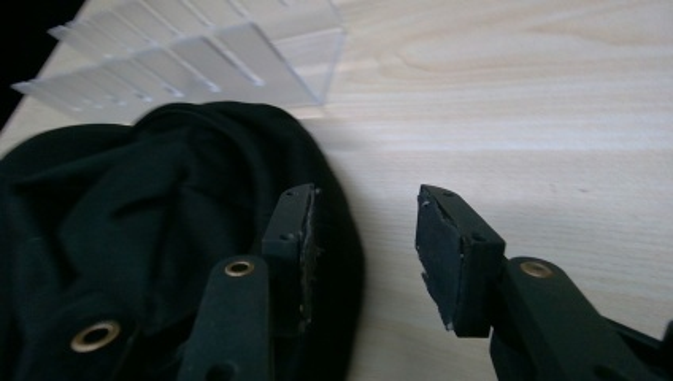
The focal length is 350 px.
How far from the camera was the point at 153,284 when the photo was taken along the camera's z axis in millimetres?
151

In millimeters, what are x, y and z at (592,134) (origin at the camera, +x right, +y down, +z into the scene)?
(107, -23, 143)

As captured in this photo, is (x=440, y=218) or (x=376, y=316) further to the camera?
(x=376, y=316)

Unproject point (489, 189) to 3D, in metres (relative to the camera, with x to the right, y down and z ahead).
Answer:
(0.068, 0.000, 0.153)

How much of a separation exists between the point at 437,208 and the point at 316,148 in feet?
0.36

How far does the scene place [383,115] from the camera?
0.20 metres

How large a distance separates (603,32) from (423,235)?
0.479 ft

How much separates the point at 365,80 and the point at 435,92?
1.85 inches

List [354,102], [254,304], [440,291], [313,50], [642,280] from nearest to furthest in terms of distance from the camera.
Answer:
[254,304] → [440,291] → [642,280] → [354,102] → [313,50]

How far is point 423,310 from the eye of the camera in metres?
0.14

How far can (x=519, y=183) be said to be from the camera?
0.486 feet

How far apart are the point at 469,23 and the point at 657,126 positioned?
0.11 metres

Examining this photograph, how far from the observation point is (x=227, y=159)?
0.616 feet

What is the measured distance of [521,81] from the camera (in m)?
0.17

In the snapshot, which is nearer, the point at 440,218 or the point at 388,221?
the point at 440,218

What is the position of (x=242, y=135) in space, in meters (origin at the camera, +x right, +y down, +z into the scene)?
(-0.048, -0.028, 0.176)

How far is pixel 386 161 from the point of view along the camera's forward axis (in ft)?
0.60

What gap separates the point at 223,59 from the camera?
0.22 m

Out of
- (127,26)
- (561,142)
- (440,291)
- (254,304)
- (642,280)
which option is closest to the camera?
(254,304)

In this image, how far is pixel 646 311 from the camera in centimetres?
11.4

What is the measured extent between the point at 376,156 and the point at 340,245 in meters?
0.06

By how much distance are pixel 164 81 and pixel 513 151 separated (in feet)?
0.77

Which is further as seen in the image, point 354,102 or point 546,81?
point 354,102
